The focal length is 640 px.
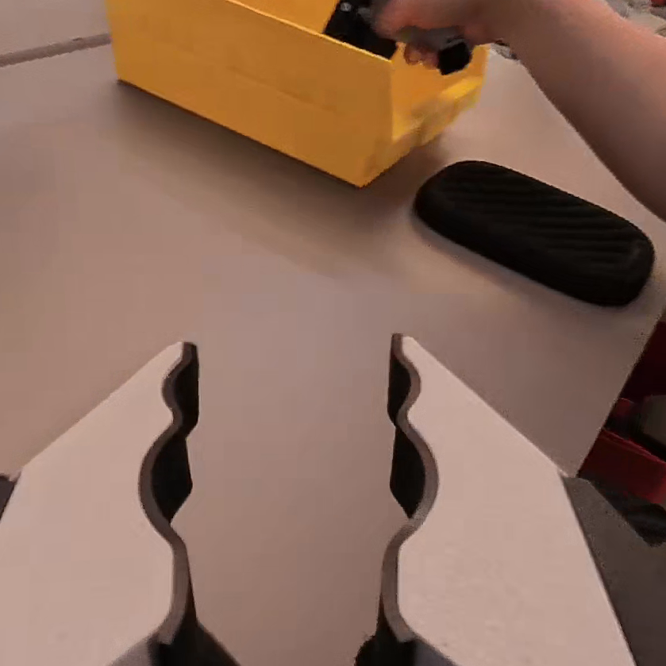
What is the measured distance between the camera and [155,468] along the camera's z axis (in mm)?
93

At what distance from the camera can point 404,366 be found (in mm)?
121

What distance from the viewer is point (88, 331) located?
35.0cm

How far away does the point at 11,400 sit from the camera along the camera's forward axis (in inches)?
11.91

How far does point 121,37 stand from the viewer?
0.580 m

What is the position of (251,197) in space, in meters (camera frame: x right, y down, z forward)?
(-0.066, -0.099, 0.500)

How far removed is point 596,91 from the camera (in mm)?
458

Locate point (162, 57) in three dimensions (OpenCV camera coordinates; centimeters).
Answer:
(-15.0, -23.0, 56.8)

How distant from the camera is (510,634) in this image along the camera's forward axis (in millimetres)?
69

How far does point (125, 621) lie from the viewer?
0.068m

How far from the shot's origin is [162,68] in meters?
0.575

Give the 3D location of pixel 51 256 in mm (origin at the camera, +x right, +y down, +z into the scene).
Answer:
(-177, -44, 395)
